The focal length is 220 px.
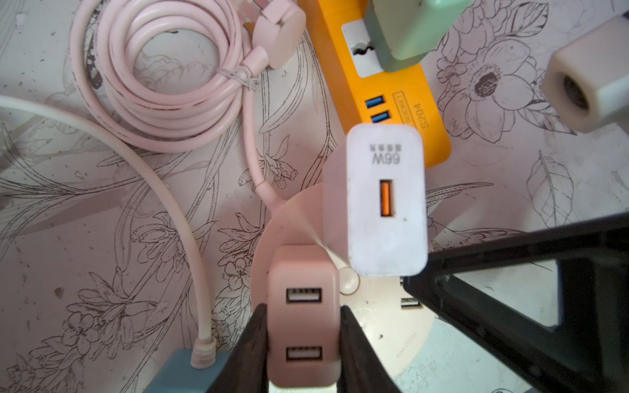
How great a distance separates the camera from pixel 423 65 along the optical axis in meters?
0.17

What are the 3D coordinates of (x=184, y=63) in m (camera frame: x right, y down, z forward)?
(-0.080, -0.081, 0.148)

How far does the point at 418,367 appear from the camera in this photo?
15.0 cm

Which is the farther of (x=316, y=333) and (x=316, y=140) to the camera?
(x=316, y=140)

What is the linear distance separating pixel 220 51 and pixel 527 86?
234mm

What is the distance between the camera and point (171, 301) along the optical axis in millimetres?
138

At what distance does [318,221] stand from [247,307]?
0.07 m

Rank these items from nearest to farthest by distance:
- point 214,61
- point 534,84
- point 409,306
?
point 409,306, point 214,61, point 534,84

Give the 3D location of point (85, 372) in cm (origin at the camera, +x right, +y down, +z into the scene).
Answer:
(-13.0, 10.0, 13.0)

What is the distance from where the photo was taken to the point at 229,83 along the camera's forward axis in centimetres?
13.3

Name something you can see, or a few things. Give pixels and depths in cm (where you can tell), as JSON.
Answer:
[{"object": "green charger", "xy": [408, 30], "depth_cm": 10.4}, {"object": "round pink socket", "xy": [374, 323], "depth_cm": 11.8}, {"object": "orange power strip", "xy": [391, 102], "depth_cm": 13.1}, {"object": "pink plug", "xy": [302, 327], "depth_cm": 7.5}, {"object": "coiled pink cable", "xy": [163, 88]}]

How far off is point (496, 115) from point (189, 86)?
0.23 meters

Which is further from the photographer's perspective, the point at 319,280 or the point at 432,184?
the point at 432,184

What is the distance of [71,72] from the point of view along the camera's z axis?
0.463 feet

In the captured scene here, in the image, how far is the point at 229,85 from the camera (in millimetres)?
134

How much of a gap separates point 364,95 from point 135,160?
0.14 metres

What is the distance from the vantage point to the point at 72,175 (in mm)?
137

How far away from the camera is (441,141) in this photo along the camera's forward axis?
0.436 ft
